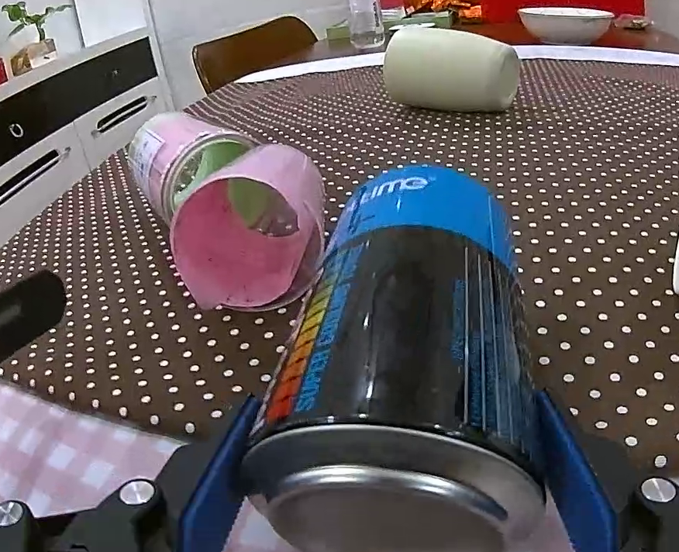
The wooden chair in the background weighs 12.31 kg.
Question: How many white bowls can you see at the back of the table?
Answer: There is one white bowl at the back of the table.

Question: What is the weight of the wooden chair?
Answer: The wooden chair weighs 12.31 kg.

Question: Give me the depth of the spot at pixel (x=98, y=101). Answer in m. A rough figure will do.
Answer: roughly 1.26 m

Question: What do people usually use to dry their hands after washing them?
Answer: A towel.

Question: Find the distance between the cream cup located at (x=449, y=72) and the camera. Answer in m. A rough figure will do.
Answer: roughly 0.37 m

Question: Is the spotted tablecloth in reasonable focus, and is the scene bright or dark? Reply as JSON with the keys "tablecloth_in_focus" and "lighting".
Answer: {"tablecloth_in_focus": true, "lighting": "bright"}

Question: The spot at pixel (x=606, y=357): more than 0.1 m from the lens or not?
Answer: yep

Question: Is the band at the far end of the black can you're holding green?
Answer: No, it's blue.

